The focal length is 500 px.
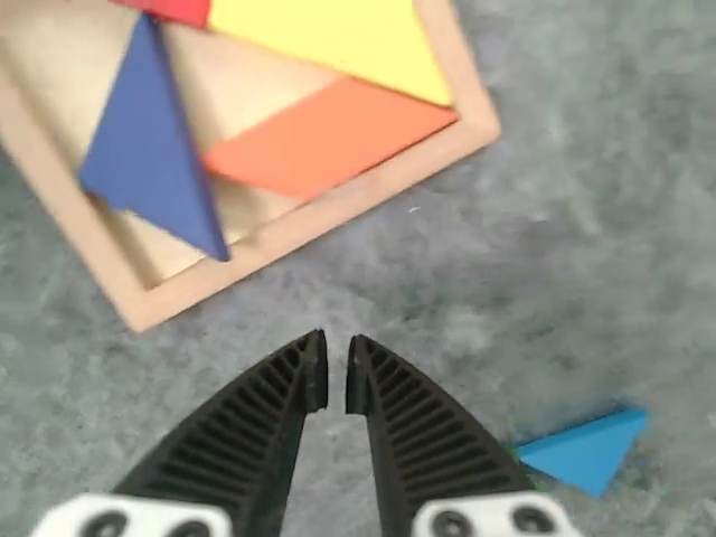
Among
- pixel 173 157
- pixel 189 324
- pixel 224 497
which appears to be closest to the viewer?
pixel 224 497

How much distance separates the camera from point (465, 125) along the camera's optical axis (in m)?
0.145

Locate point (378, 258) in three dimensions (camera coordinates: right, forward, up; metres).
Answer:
(0.003, 0.160, 0.003)

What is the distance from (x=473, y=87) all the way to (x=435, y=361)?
0.087m

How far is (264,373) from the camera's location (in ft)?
0.365

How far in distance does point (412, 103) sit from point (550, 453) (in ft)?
0.414

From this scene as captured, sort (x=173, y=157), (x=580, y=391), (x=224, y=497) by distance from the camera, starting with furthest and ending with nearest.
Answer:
1. (x=580, y=391)
2. (x=173, y=157)
3. (x=224, y=497)

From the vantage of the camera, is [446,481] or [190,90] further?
[190,90]

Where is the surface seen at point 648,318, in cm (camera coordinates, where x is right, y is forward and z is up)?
(9.6, 17.5, -1.7)

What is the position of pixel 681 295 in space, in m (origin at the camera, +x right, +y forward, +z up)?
(0.107, 0.174, -0.009)

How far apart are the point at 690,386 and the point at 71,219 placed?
0.693 feet

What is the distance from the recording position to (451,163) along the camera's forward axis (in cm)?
15.5

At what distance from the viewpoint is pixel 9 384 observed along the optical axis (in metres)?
0.157

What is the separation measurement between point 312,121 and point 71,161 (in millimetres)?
68

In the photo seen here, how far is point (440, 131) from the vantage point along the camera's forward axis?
0.475 feet

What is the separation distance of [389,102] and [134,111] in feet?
0.224

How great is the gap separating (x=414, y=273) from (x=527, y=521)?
9.5 centimetres

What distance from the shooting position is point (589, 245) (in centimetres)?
16.6

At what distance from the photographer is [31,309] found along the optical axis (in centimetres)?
15.3

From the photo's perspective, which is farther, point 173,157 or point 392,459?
point 173,157

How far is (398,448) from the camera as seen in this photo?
91mm

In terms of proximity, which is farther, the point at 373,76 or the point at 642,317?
the point at 642,317

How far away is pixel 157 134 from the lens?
0.133 meters
